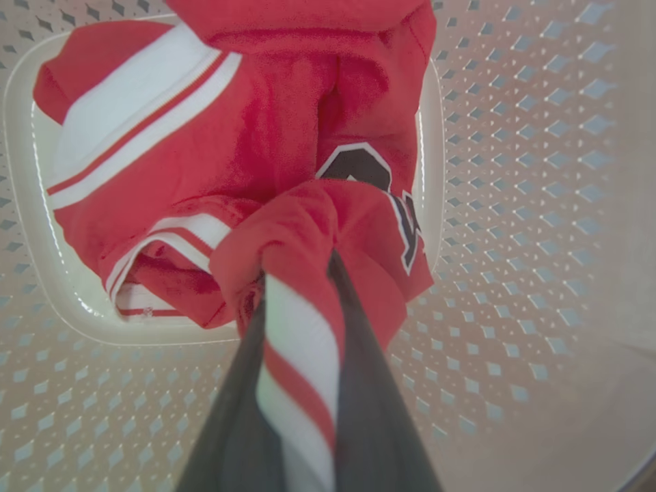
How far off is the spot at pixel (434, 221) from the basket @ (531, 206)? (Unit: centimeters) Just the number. 6.8
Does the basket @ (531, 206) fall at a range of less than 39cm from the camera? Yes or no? Yes
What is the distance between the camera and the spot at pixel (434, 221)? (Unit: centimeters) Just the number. 23.3
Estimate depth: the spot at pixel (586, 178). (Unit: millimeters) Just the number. 145
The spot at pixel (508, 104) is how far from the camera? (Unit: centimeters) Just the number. 17.2
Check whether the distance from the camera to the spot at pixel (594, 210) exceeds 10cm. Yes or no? Yes
